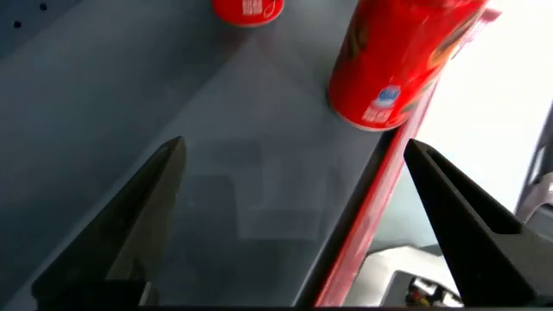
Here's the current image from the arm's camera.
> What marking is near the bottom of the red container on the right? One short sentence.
It has a small blue and white marking near its bottom.
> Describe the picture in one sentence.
Two dark gripper fingers are spread over a dark gray surface with a red strip along its edge, with two red cylindrical containers near the top.
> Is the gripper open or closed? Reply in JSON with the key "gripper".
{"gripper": "open"}
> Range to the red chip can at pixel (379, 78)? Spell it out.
Six inches
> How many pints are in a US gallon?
Eight pints
